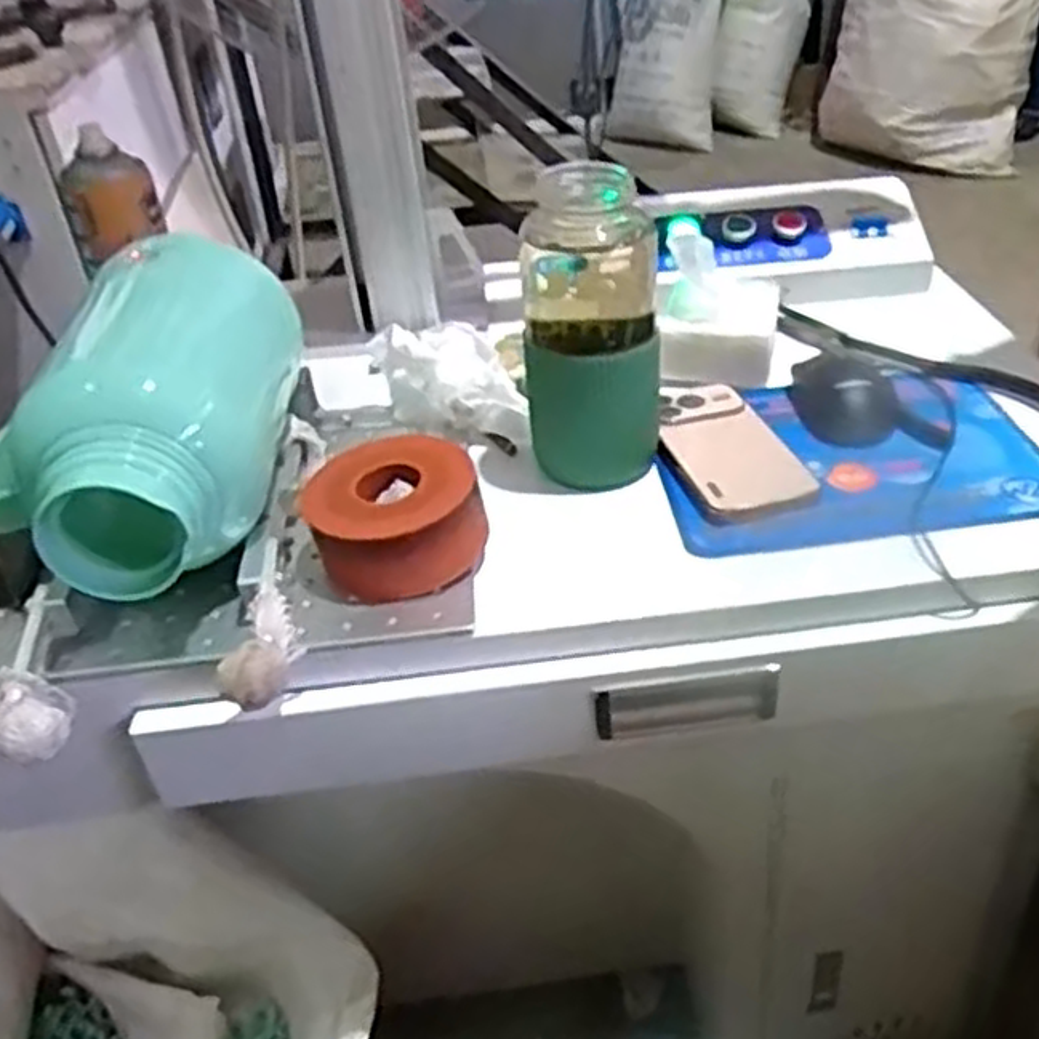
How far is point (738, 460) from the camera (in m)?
0.702
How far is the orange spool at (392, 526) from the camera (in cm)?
61.4
